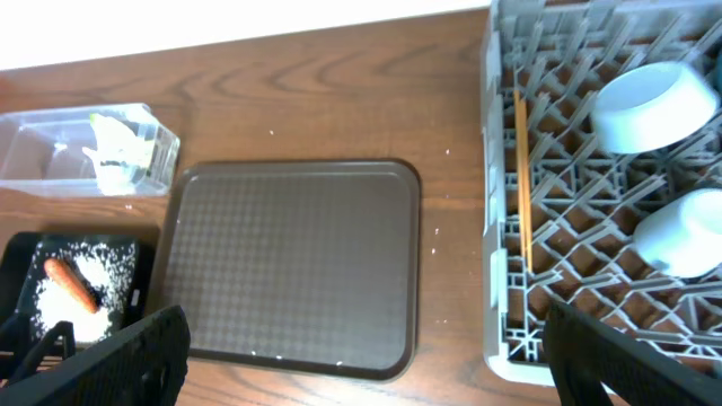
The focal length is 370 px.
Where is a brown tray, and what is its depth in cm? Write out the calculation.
Pixel: (287, 259)
Edges: (280, 368), (286, 164)
Size in the image = sqrt((286 - 280)^2 + (368 - 164)^2) = 204 px
True size: about 30.3 cm
Distance from the camera = focal length * true size / size in the image = 370 * 30.3 / 204 = 55.0 cm
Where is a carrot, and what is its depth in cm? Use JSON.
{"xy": [59, 271], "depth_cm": 59.7}
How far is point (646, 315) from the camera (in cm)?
42.4
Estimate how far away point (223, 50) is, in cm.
70.6
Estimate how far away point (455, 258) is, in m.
0.496
